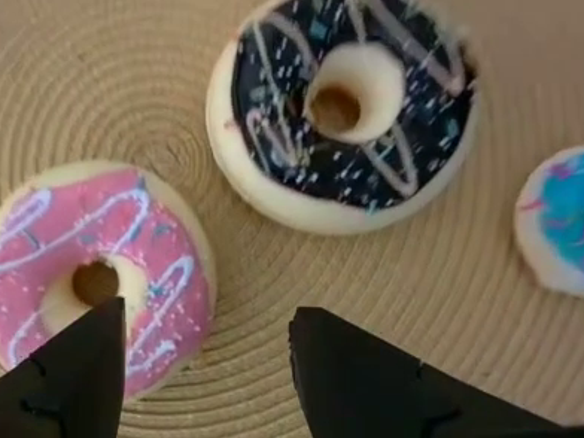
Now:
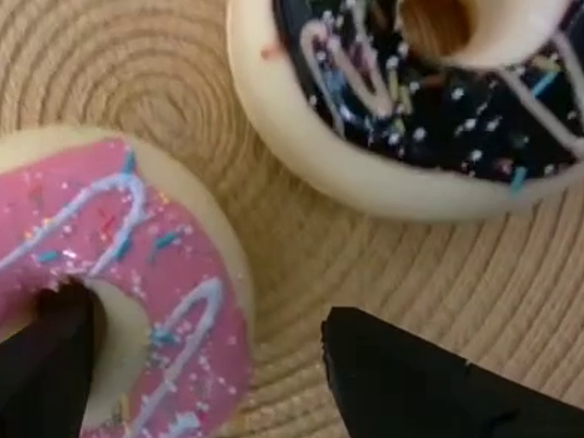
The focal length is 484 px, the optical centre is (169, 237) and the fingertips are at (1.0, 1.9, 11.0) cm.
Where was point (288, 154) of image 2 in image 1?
[238, 186]
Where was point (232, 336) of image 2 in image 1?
[198, 293]
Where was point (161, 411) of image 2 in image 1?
[151, 339]
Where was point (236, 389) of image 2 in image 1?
[200, 328]
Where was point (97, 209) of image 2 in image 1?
[119, 210]
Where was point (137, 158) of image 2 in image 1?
[146, 181]
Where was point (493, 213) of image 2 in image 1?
[361, 229]
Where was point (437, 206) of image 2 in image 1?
[323, 222]
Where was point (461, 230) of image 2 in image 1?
[341, 240]
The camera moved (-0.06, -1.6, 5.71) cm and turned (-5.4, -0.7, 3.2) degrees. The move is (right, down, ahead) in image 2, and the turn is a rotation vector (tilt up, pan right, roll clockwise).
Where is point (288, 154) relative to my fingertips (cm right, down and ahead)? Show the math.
Match in image 1: (238, 186)
Lens distortion: small
Without the rotation = (238, 186) rotated by (5.4, 0.7, -3.2) degrees = (241, 135)
Parallax in x = 241 - 288 = -47 px
Pixels from centre = 241 - 169 = 72 px
Depth = (focal length * move right - pixels from centre * move ahead) / parallax = (484 * (-0.06) - 72 * 5.71) / (-47) = (-29.04 - 411.12) / (-47) = -440.16 / (-47) = 9.4 cm
Right of the camera = (x - centre x) * depth / focal length = (288 - 169) * 9.4 / 484 = 2.3 cm
Down from the camera = (y - centre y) * depth / focal length = (154 - 237) * 9.4 / 484 = -1.6 cm
From the fingertips = (right, down, depth) - fingertips = (2.3, -1.6, 9.4) - (1.0, 1.9, 11.0) = (1.3, -3.5, -1.6) cm
Between the fingers? no
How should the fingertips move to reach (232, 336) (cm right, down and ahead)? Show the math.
Match in image 1: (198, 293)
Lens distortion: small
Without the rotation = (198, 293) rotated by (5.4, 0.7, -3.2) degrees = (206, 245)
Parallax in y = 245 - 336 = -91 px
Pixels from centre = 245 - 237 = 8 px
Depth = (focal length * move down - pixels from centre * move ahead) / parallax = (484 * (-1.6) - 8 * 5.71) / (-91) = (-774.4 - 45.68) / (-91) = -820.08 / (-91) = 9.0 cm
Right of the camera = (x - centre x) * depth / focal length = (232 - 169) * 9.0 / 484 = 1.2 cm
Down from the camera = (y - centre y) * depth / focal length = (336 - 237) * 9.0 / 484 = 1.8 cm
From the fingertips = (right, down, depth) - fingertips = (1.2, 1.8, 9.0) - (1.0, 1.9, 11.0) = (0.2, -0.1, -2.0) cm
Between the fingers? yes
